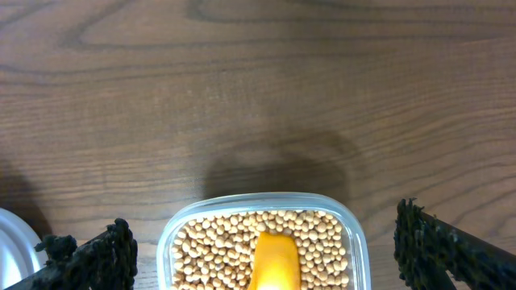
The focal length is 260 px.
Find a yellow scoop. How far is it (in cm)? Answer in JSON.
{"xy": [276, 276], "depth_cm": 18.5}
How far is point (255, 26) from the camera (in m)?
0.263
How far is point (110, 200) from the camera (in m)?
0.278
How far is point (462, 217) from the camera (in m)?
0.258
